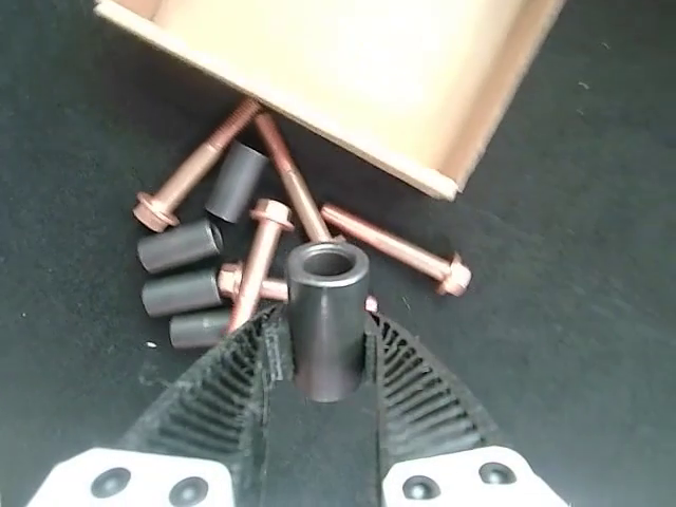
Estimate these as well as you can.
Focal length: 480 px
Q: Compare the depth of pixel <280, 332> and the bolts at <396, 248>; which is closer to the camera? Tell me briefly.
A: Pixel <280, 332>, it seems.
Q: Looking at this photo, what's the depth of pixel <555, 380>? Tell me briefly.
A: Roughly 25.2 cm.
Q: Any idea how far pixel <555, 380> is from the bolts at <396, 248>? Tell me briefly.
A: Best guess: 11.3 cm.
